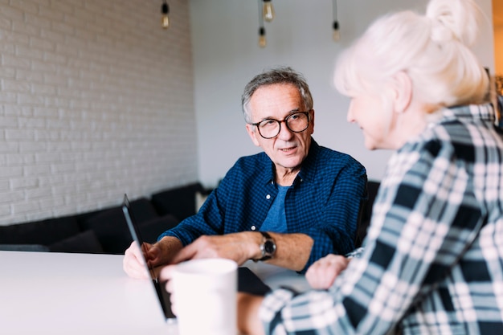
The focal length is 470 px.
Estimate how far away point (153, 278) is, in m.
0.828
